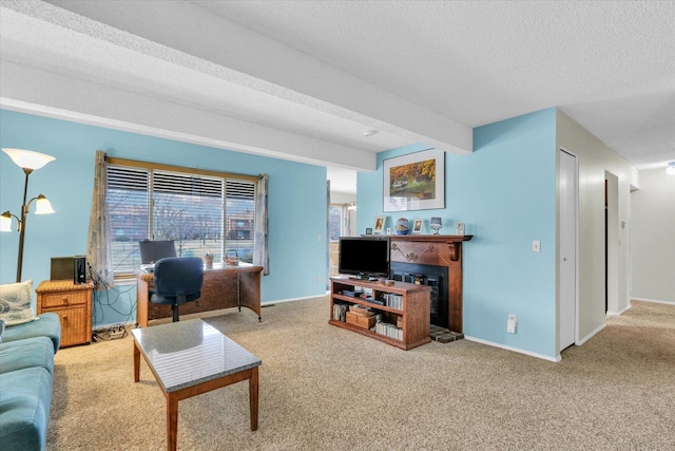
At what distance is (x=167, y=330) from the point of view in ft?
8.27

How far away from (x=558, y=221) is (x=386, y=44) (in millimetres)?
2453

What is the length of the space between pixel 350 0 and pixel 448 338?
11.0 ft

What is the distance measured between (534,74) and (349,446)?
9.80 ft

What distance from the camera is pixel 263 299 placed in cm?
526

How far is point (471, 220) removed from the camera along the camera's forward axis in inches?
149

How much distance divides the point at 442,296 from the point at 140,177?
14.0 ft

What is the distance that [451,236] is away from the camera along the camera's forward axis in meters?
3.72

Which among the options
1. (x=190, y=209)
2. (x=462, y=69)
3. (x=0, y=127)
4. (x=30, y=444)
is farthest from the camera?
(x=190, y=209)

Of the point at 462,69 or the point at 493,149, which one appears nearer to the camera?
the point at 462,69

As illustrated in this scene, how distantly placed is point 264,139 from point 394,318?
108 inches

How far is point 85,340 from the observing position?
132 inches

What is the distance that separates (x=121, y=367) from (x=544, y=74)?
14.4 feet

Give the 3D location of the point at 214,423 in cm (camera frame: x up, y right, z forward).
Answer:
(-127, -79, 202)

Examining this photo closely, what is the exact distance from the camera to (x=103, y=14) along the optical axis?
1.56m

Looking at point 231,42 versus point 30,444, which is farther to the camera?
point 231,42

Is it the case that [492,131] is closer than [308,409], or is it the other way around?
[308,409]

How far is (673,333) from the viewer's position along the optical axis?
13.0ft

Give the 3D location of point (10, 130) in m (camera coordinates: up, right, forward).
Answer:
(1.04, -3.58, 3.42)

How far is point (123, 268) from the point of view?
4113mm

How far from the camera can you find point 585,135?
380cm

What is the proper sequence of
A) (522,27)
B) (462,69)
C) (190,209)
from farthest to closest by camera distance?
(190,209)
(462,69)
(522,27)

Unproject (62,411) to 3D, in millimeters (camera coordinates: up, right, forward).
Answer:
(-1251, -1852, 2111)
